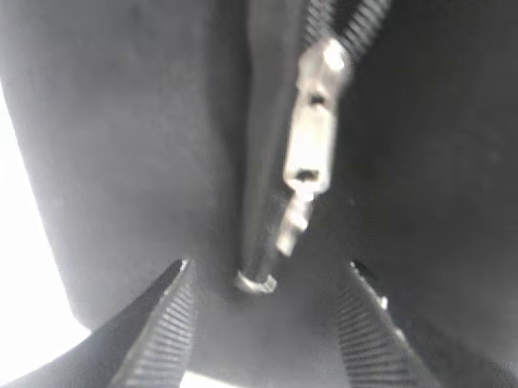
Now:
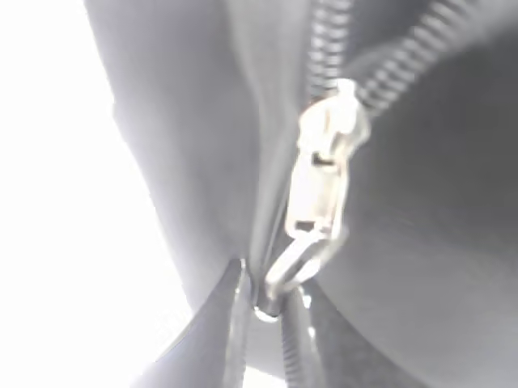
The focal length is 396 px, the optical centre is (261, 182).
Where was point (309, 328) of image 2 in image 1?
on the gripper
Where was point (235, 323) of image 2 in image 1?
on the gripper
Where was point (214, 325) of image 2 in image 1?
on the gripper
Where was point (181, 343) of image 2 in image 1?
on the gripper
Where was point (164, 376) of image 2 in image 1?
on the gripper
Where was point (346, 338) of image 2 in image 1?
on the gripper
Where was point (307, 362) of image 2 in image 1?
on the gripper
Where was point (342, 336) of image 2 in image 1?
on the gripper
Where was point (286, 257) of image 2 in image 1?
moved
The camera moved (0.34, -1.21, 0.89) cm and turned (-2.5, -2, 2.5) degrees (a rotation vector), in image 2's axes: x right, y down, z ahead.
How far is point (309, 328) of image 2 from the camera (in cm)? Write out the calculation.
Same point in image 1: it moves with the camera, so can't triangulate
Depth ~ 8.1 cm
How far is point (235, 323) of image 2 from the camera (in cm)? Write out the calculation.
Same point in image 1: it moves with the camera, so can't triangulate
Depth ~ 8.3 cm
